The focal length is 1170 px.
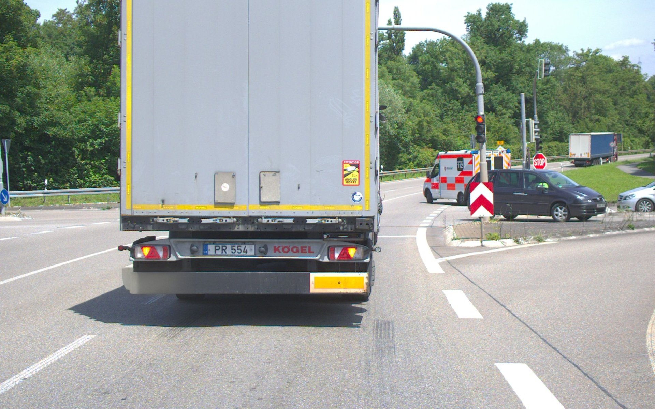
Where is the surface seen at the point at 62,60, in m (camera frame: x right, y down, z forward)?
(-16.87, -8.95, 75.18)

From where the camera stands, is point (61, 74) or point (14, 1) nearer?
point (14, 1)

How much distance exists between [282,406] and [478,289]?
8.39 m

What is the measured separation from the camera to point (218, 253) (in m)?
11.7

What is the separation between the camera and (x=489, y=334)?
11373 mm

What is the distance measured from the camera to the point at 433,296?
48.5ft

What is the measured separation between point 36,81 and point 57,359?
5553cm

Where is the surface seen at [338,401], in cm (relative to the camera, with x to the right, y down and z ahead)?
(9, 138, 803)

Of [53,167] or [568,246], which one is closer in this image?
[568,246]

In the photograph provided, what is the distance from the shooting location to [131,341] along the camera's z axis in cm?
1097

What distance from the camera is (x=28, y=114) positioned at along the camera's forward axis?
6145cm

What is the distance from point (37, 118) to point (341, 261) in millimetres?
50739

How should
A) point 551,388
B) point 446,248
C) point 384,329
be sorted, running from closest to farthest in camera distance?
point 551,388
point 384,329
point 446,248

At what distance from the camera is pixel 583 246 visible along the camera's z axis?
80.8ft

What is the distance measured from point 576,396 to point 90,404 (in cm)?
341

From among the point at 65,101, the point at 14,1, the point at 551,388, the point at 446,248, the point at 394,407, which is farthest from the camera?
the point at 65,101

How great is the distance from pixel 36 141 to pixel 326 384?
185 feet

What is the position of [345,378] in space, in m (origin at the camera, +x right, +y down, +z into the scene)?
(0.15, 1.35, 8.94)

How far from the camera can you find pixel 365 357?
32.7ft

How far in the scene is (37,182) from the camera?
209ft

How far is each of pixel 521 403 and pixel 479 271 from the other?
11.1 metres

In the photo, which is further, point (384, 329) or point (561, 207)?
point (561, 207)

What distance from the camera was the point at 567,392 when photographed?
8371 mm
